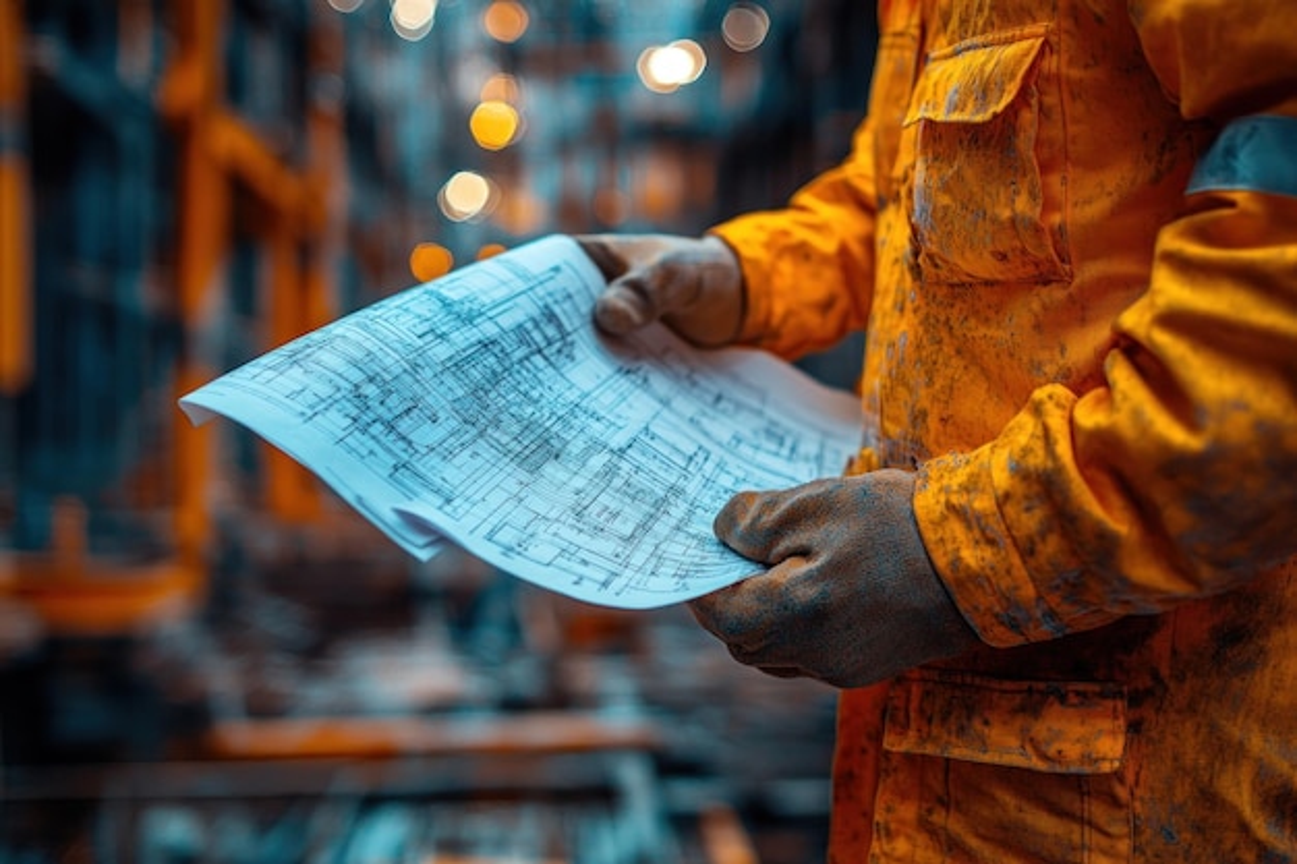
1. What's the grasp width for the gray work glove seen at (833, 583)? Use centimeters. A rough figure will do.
About 12 centimeters
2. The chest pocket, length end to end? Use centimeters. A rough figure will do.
About 16 centimeters
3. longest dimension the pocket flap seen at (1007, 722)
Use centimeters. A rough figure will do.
About 15 centimeters
